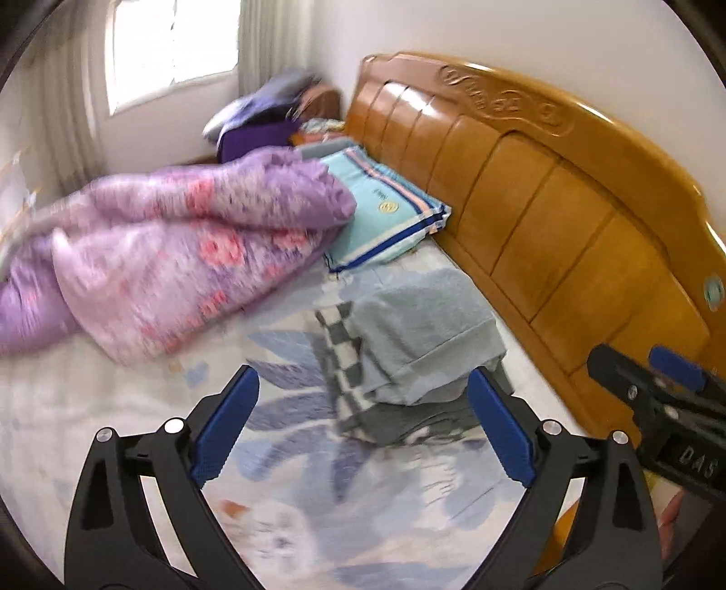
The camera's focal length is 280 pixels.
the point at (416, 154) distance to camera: 85 centimetres.
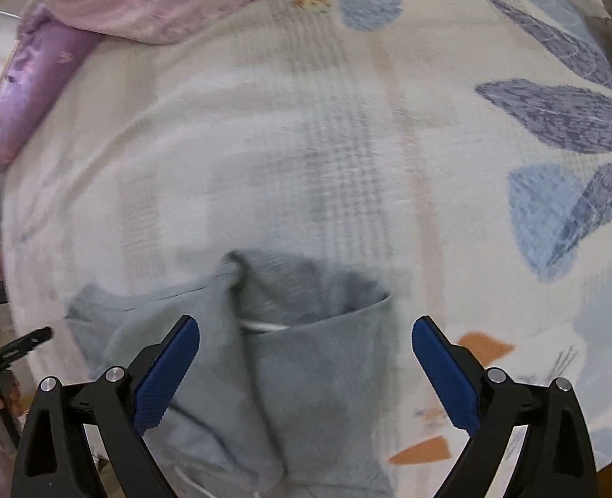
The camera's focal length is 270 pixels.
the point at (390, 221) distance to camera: 21 centimetres.
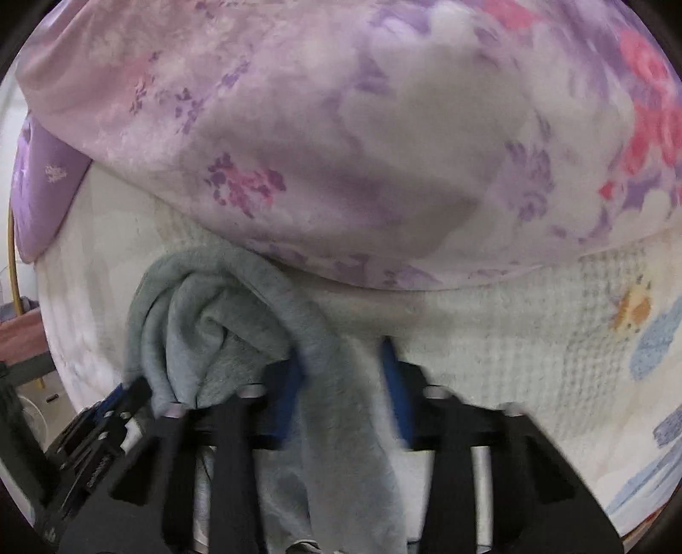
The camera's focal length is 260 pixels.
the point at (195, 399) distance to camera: 12 centimetres.
